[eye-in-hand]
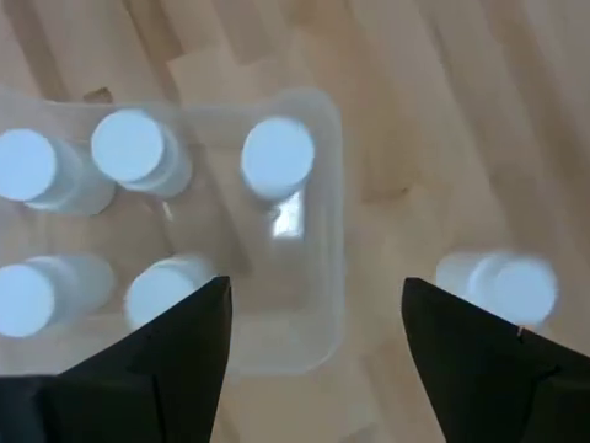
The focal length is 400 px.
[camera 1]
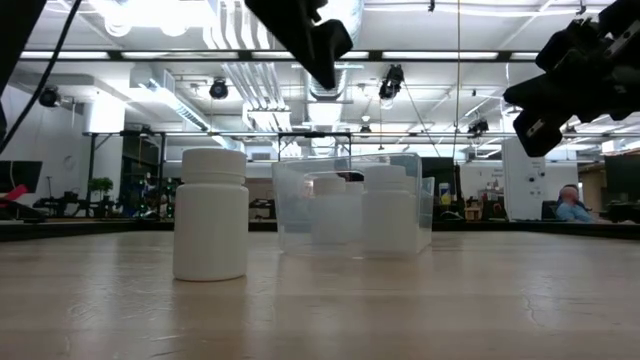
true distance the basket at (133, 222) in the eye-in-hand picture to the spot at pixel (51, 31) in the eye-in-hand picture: 13.0 centimeters.
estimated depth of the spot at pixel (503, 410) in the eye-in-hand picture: 6.6 centimeters.
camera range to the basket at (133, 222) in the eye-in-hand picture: 25.1 centimeters.
